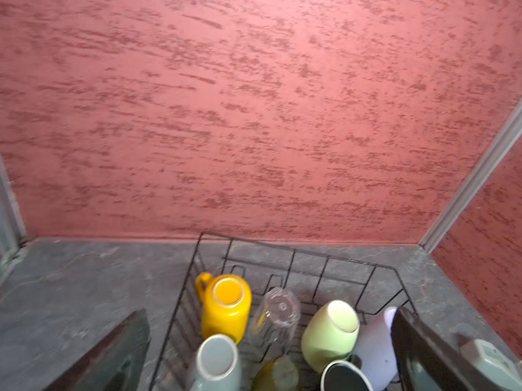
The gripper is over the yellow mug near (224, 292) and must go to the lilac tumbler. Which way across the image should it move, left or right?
right

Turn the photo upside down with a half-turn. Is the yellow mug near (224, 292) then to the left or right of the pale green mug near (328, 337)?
right

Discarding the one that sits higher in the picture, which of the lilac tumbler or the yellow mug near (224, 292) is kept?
the lilac tumbler

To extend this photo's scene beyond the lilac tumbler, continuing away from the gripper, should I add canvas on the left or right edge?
right

